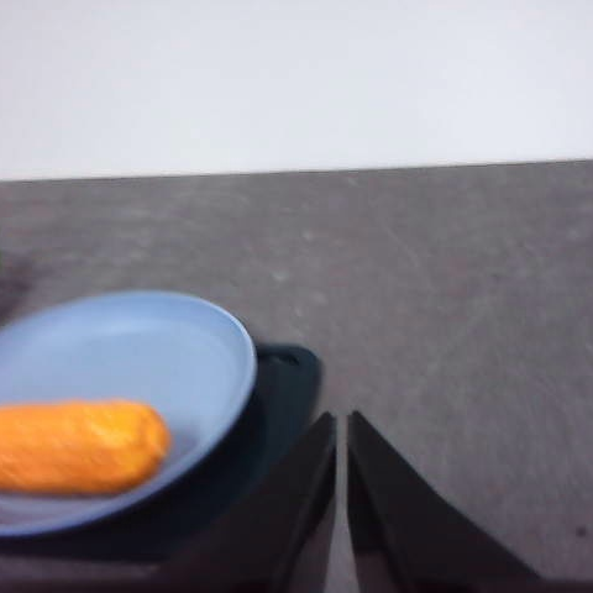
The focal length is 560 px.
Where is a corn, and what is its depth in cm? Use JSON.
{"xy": [69, 447], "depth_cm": 26.9}
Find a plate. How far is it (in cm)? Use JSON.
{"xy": [168, 351], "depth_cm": 38.9}
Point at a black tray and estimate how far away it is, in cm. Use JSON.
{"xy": [143, 534], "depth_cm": 27.8}
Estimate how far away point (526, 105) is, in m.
0.671
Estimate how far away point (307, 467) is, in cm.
9.3
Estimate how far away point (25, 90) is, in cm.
69.7
